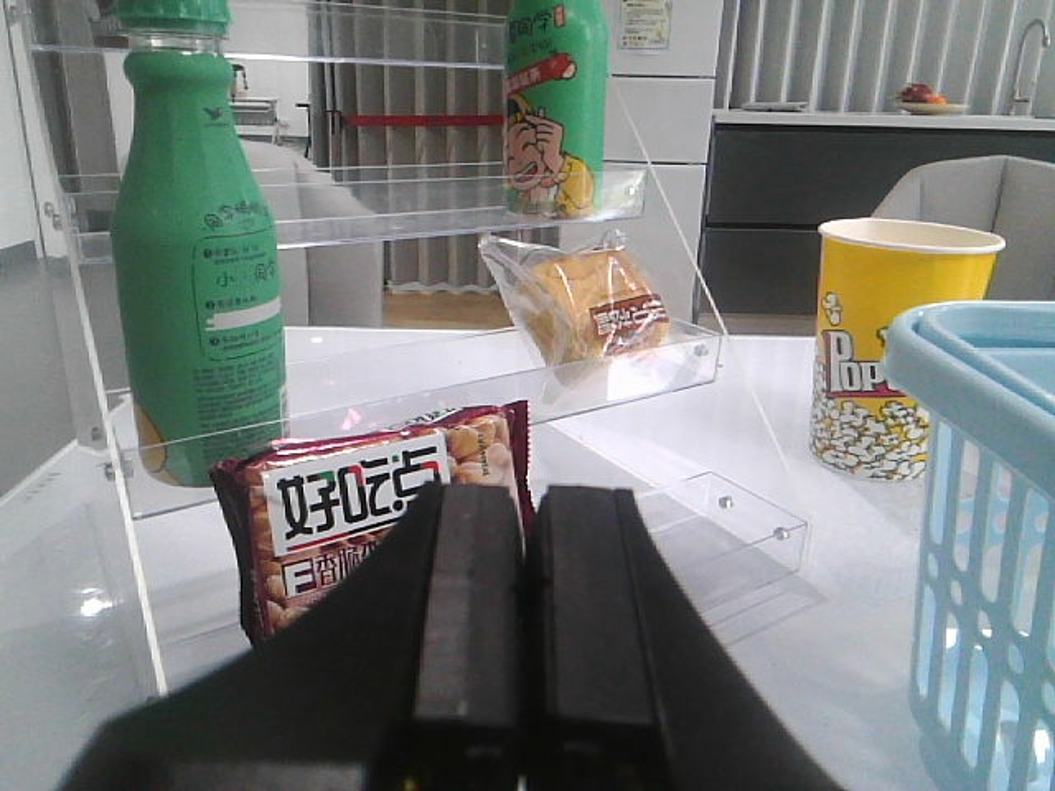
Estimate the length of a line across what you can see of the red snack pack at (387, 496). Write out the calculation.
True span ≈ 13.8 cm
Edge pixels: (236, 553), (526, 444)
Span in pixels = √((526 - 236)² + (553 - 444)²) = 310 px
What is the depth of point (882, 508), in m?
0.56
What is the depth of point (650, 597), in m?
0.09
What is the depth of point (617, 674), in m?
0.07
